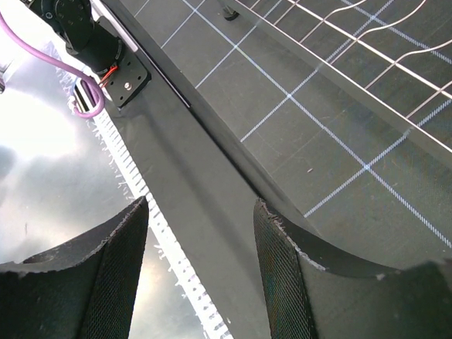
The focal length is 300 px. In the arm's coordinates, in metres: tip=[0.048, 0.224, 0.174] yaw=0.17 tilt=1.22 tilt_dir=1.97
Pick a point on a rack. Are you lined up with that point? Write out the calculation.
Rack: pixel (269, 5)
Where the gripper would land if it went straight down: (294, 230)
Error right in the picture ≈ -0.009 m
Error up in the picture ≈ 0.267 m
Picture right, in the arm's axes = (cos(yaw), sin(yaw)) = (cos(0.17), sin(0.17)) = (0.986, 0.169)
Picture up, in the arm's axes = (-sin(yaw), cos(yaw)) = (-0.169, 0.986)
Move = error right × picture right + error up × picture up = -0.009 × (0.986, 0.169) + 0.267 × (-0.169, 0.986) = (-0.054, 0.262) m
New position = tip + move = (0.048, 0.224) + (-0.054, 0.262) = (-0.006, 0.486) m
Distance to move = √((-0.054)² + 0.262²) = 0.268 m
Lined up (within 0.02 m)? 0.268 ≥ 0.02, so no
